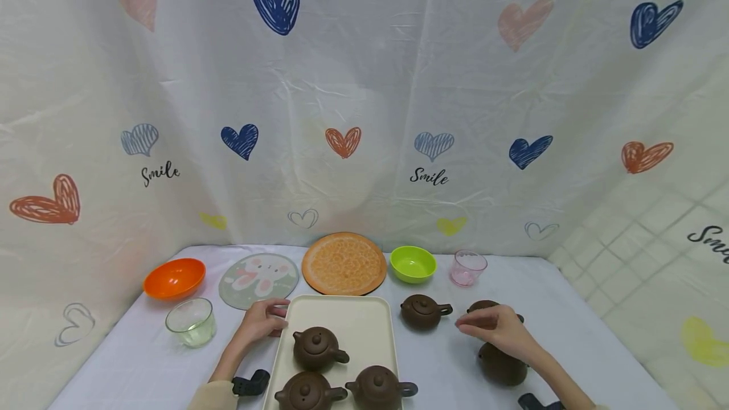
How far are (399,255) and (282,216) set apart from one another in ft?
1.03

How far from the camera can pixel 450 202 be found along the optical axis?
25.95 inches

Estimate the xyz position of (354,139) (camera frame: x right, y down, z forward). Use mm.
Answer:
(-4, -156, 576)

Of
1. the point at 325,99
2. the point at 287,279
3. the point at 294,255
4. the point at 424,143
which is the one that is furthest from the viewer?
the point at 294,255

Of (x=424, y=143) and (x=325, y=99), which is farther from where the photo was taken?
(x=424, y=143)

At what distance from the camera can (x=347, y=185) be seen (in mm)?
652

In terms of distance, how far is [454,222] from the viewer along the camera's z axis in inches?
27.34

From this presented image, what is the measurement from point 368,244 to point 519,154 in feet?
1.41

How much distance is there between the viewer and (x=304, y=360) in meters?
0.45

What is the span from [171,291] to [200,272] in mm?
68

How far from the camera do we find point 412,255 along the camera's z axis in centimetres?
66.2

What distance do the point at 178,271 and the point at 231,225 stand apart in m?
0.16

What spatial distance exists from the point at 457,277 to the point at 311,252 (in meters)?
0.37

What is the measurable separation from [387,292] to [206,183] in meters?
0.50

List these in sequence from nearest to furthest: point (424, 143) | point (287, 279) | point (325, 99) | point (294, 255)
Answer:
point (325, 99)
point (424, 143)
point (287, 279)
point (294, 255)

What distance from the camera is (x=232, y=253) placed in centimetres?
71.3

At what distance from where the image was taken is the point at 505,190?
0.63m

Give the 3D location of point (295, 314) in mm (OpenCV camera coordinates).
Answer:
(-125, 250, 553)

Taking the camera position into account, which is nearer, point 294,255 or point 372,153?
point 372,153

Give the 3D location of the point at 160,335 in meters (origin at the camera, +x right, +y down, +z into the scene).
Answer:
(-0.377, 0.281, 0.518)

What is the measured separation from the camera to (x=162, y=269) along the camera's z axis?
59.0 cm

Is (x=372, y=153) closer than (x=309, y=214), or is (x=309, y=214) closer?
(x=372, y=153)

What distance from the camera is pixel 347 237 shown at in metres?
0.76
